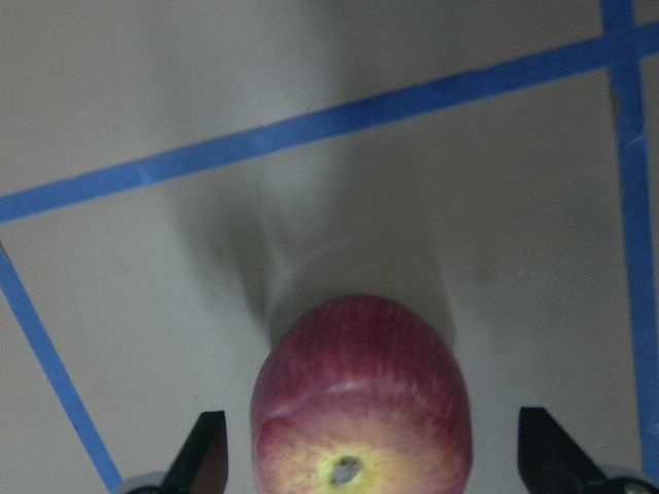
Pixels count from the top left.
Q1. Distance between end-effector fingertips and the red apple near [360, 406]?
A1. ~2.0 cm

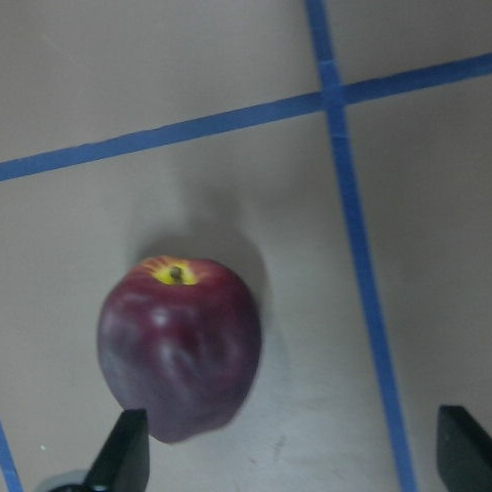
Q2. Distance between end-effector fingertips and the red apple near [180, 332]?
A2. ~6.7 cm

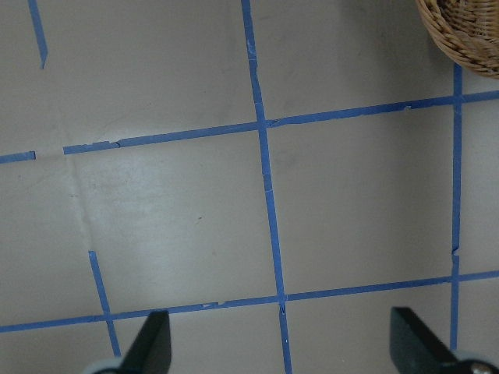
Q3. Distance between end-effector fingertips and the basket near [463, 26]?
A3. ~40.3 cm

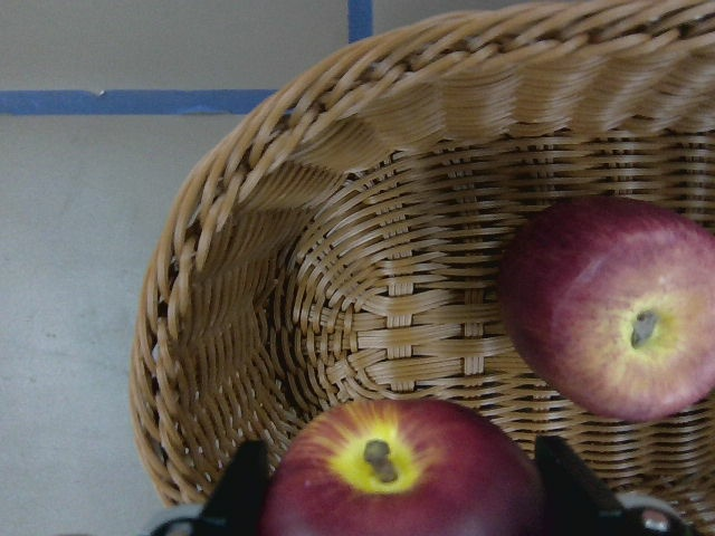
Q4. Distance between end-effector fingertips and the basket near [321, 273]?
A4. ~8.8 cm

